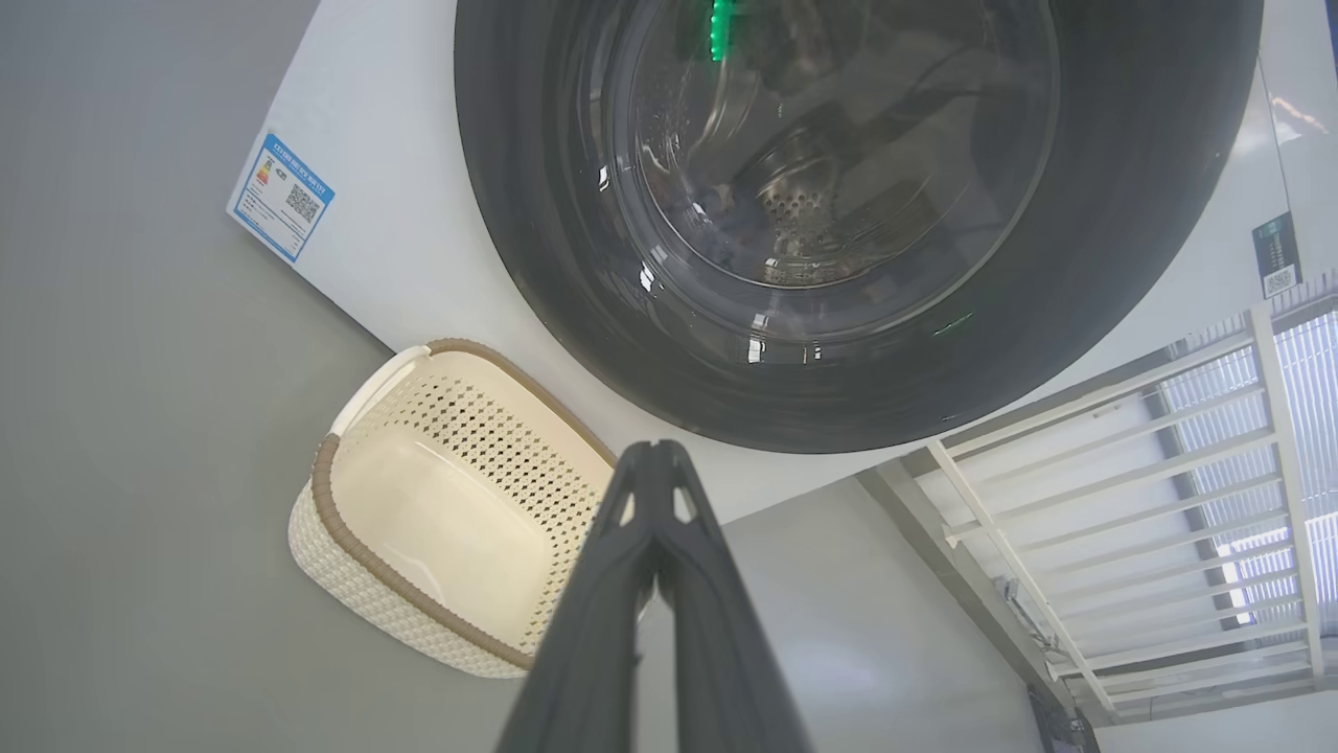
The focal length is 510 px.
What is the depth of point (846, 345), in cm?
41.2
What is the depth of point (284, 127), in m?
0.402
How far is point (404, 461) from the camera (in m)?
0.513
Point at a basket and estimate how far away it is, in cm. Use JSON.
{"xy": [443, 510], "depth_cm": 51.9}
